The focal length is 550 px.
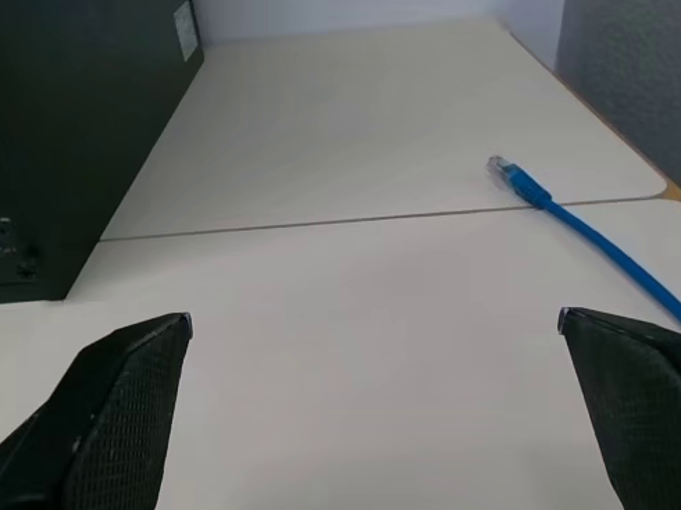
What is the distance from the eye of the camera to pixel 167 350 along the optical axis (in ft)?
0.295

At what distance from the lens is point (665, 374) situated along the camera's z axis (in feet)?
0.238

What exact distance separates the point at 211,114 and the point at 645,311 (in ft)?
1.046

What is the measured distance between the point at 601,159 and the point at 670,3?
237 mm

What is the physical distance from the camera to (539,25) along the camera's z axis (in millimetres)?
576

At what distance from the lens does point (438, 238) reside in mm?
260

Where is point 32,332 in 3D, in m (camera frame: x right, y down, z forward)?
(-0.128, 0.032, 0.221)

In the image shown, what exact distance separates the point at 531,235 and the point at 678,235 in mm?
63

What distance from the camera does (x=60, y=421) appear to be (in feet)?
0.202

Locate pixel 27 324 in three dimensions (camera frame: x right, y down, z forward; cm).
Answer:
(-13.3, 2.9, 22.5)

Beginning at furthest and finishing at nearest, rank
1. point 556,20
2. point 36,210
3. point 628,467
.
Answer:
point 556,20
point 36,210
point 628,467

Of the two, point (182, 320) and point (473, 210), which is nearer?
point (182, 320)

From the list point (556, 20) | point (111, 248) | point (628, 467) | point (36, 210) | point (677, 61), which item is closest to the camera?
point (628, 467)

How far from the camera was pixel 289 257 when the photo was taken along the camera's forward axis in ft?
0.839

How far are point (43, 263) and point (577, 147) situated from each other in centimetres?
28.5

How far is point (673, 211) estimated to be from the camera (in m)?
0.263

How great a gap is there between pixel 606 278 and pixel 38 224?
0.756ft

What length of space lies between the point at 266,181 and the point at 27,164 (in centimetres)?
13.1

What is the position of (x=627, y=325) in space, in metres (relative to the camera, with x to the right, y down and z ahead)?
(0.044, 0.011, 0.086)

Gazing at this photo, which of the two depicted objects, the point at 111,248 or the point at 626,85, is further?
the point at 626,85

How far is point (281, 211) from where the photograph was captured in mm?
288

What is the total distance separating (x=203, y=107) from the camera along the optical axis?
16.78 inches

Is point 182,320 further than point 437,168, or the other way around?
point 437,168
